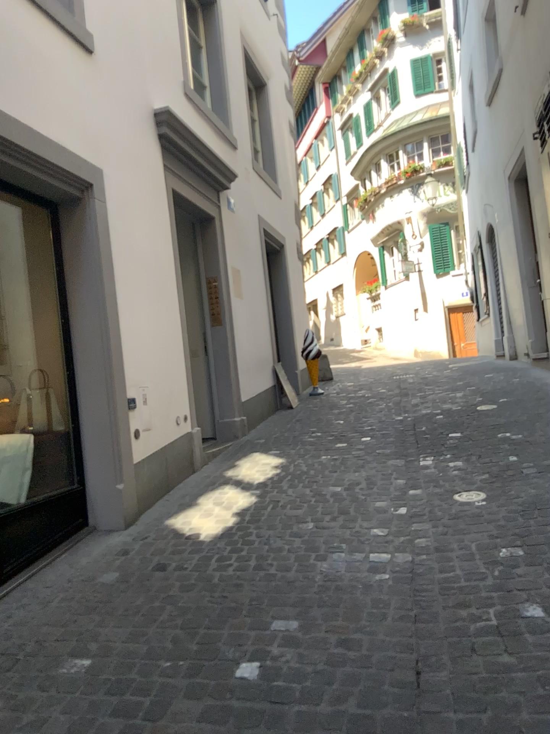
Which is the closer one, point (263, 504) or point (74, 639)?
point (74, 639)

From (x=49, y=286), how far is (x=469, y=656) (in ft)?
10.8

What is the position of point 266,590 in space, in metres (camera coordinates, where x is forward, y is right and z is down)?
(2.69, -0.04, 1.00)

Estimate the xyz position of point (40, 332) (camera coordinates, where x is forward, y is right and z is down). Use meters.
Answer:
(3.98, -1.54, -0.21)

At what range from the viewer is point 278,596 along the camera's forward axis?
2.63 m

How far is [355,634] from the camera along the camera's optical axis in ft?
7.51

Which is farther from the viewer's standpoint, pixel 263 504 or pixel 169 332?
pixel 169 332

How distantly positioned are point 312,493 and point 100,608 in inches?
67.0

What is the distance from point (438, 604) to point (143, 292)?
9.79ft

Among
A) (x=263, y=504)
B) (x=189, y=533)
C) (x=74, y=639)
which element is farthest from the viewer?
(x=263, y=504)

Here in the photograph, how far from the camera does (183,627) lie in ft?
8.04

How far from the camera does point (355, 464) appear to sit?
463cm

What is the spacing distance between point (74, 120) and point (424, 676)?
347 centimetres

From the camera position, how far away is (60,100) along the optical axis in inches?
140

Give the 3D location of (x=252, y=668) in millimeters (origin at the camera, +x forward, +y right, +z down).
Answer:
(2139, -84, 1065)

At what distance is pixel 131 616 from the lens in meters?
2.60

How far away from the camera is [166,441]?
457 centimetres

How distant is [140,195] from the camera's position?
4.54 meters

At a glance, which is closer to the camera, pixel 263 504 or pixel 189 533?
pixel 189 533

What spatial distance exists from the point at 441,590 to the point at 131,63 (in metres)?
4.28

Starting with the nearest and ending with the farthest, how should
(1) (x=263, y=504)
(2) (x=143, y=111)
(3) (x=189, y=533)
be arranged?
(3) (x=189, y=533) < (1) (x=263, y=504) < (2) (x=143, y=111)

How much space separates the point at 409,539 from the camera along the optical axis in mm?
3102

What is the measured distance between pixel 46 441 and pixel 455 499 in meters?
2.44
